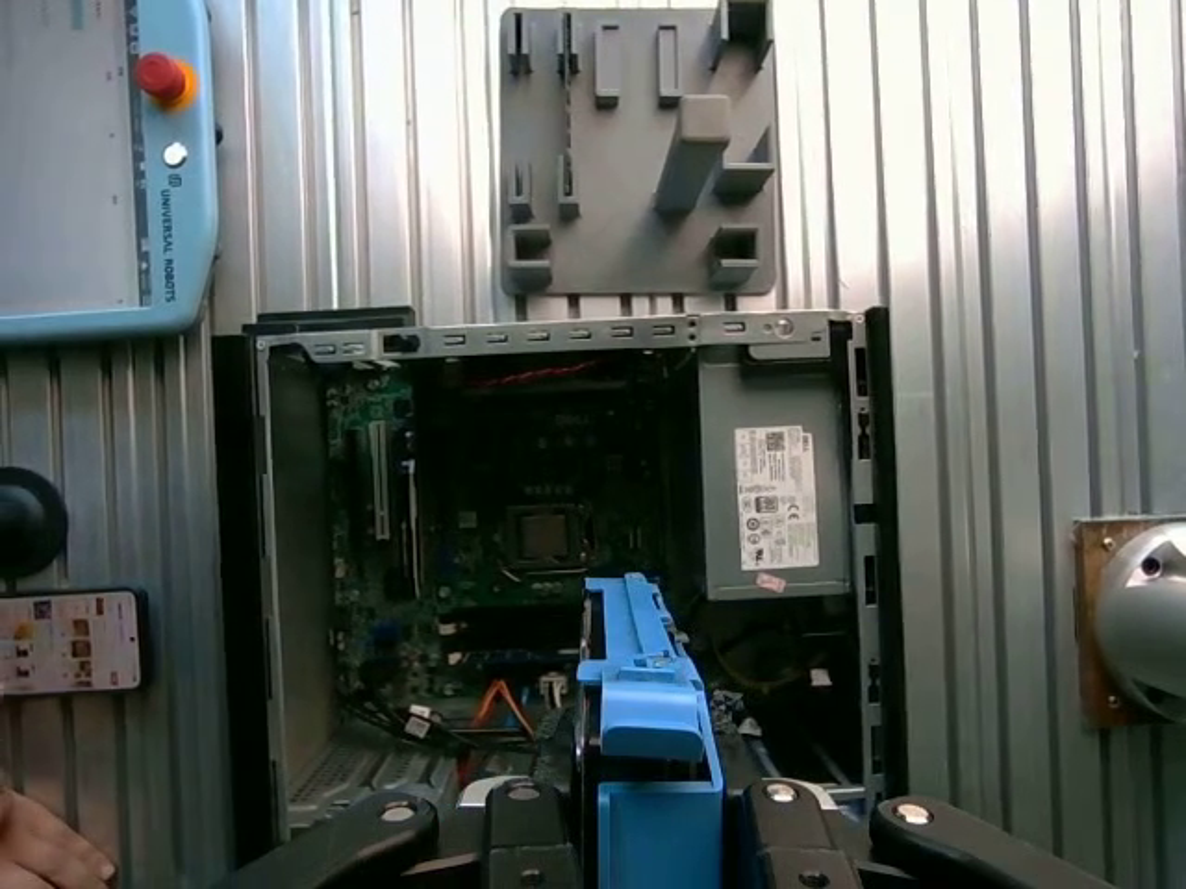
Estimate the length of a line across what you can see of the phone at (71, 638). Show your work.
Real size: about 7.4 cm
Endpoints: (70, 592), (74, 692)
Apparent size = sqrt((74 - 70)^2 + (692 - 592)^2) = 100 px
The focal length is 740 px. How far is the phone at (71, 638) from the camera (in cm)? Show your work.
Distance = focal length * real size / apparent size = 740 * 7.4 / 100 = 54.8 cm
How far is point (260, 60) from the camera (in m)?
0.56
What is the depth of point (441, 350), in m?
0.38
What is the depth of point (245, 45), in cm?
55.5
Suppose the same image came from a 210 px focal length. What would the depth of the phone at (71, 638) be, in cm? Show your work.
Distance = focal length * real size / apparent size = 210 * 7.4 / 100 = 15.5 cm
